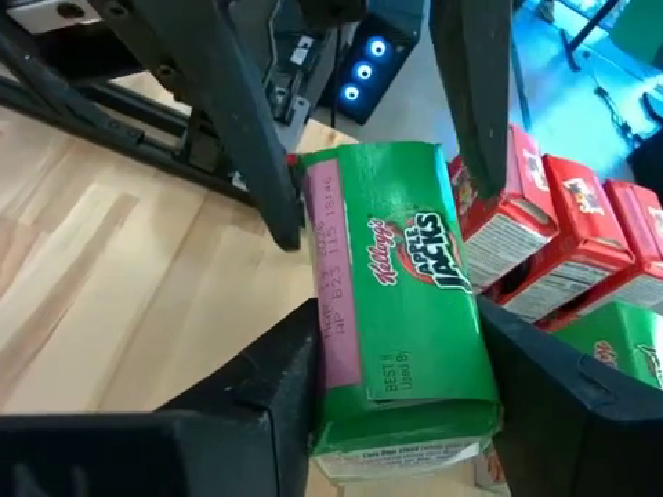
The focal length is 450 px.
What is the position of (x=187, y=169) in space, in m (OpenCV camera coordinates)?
(-0.149, -0.083, 0.476)

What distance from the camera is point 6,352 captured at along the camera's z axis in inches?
13.54

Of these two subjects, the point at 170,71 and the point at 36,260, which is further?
the point at 36,260

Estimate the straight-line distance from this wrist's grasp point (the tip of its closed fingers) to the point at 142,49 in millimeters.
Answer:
103

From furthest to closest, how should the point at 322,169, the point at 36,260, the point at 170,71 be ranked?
the point at 36,260 > the point at 170,71 > the point at 322,169

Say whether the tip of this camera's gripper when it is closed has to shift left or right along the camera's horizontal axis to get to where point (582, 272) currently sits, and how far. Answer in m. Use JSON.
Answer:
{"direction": "right", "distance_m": 0.128}

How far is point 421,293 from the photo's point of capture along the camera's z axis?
3.42 inches

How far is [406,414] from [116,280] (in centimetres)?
38.2

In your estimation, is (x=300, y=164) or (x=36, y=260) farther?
(x=36, y=260)

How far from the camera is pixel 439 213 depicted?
0.314ft

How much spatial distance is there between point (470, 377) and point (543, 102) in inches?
139.16

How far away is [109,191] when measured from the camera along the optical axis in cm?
44.9

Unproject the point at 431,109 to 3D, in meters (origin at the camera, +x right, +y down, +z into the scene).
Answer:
(0.570, -0.787, 2.499)

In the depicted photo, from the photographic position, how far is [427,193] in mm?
98

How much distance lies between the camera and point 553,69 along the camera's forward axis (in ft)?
11.568

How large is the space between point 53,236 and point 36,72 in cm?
15.4

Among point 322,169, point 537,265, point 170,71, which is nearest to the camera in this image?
point 322,169

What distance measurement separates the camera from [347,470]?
9.6cm

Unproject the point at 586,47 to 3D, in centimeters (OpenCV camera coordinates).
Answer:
(237.9, -187.7, 397.2)

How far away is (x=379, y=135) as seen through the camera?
2.123 m

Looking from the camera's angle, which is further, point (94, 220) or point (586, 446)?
point (94, 220)

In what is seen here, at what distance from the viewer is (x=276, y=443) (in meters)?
0.064

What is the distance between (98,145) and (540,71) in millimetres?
3717

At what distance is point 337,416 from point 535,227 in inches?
7.28

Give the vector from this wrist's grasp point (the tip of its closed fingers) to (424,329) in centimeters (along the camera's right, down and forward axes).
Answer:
(-0.1, -0.2, -2.5)

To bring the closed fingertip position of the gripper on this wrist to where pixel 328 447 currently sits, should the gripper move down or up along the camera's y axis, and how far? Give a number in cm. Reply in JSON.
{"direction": "down", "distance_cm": 1.9}

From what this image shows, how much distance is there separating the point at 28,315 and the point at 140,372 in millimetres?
95
